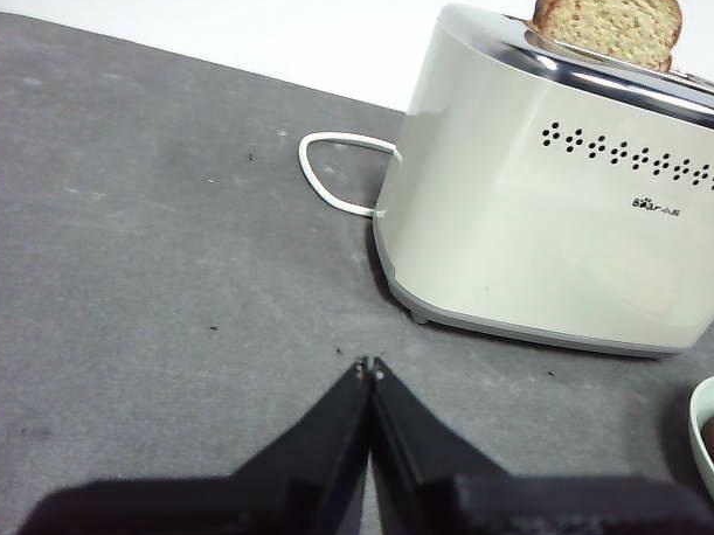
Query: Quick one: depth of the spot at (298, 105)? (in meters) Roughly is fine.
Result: The estimated depth of the spot at (298, 105) from the camera is 0.67 m.
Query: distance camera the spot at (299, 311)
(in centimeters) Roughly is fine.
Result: From the lens, the spot at (299, 311) is about 34 cm away.
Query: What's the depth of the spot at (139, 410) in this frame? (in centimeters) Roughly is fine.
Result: The distance from the camera to the spot at (139, 410) is 25 cm.
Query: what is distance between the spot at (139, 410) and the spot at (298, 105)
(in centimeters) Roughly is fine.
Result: Measured point to point, the spot at (139, 410) and the spot at (298, 105) are 50 cm apart.
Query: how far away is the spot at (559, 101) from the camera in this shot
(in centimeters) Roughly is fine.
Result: The camera sees the spot at (559, 101) at a depth of 26 cm.
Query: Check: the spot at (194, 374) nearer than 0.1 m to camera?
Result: no
